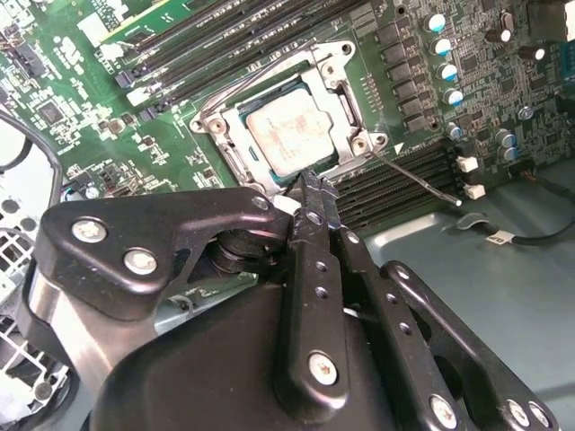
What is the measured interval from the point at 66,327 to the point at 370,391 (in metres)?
0.06

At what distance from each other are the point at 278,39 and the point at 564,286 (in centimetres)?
18.3

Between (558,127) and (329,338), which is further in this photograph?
(558,127)

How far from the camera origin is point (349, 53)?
19.0cm

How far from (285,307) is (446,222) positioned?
18.7cm

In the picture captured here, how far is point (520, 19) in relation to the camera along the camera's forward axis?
18.1 centimetres

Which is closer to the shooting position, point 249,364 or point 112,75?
point 249,364

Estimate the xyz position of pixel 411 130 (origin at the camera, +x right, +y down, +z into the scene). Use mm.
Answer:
(72, -48, 205)

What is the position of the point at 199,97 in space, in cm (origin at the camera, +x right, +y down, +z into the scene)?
(-4.9, -6.6, 20.3)

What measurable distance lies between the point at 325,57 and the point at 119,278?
0.17 m

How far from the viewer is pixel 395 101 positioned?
203 mm

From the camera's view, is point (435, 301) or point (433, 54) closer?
point (435, 301)

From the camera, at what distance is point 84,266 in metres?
0.06

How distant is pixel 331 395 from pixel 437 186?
7.74 inches

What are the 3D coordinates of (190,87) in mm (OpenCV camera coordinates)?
(-53, -70, 198)

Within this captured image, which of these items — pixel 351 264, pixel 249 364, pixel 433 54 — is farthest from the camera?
pixel 433 54

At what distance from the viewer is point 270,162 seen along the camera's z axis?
0.701ft

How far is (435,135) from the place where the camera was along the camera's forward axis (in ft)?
0.70

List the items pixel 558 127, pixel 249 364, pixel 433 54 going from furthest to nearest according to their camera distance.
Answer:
pixel 558 127 > pixel 433 54 > pixel 249 364

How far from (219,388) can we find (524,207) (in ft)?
0.70

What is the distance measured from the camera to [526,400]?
0.09 metres

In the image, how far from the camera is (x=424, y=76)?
19.5 centimetres

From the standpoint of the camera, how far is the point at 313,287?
0.08m
